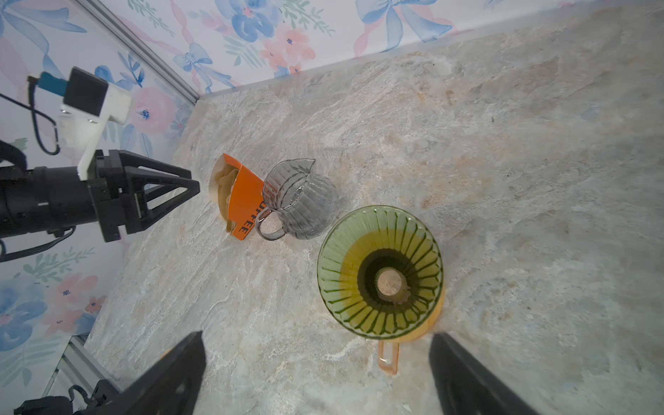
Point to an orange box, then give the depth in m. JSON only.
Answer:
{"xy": [245, 202], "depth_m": 0.408}

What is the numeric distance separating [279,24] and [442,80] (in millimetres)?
366

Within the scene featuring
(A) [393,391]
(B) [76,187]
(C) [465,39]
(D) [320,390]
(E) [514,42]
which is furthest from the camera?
(C) [465,39]

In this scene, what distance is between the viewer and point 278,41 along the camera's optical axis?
559 millimetres

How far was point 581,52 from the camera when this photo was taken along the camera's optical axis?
1.132 ft

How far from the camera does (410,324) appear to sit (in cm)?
16.8

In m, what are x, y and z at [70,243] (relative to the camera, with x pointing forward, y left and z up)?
(0.564, 0.658, -0.086)

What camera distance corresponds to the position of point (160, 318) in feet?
1.564

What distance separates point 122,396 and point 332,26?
598 mm

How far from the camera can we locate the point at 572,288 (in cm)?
26.2

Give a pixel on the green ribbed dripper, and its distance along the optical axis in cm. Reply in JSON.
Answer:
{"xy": [379, 277], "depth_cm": 25.4}

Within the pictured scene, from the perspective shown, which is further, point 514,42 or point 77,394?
point 77,394

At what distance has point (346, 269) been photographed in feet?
0.772

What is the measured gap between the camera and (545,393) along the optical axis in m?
0.241

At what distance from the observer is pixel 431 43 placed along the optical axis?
46.3 cm

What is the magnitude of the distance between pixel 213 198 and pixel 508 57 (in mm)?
524

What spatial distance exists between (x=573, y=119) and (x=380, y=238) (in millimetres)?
297

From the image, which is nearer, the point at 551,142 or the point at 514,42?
the point at 551,142

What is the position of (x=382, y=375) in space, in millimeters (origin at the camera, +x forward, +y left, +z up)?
(296, -60, -192)
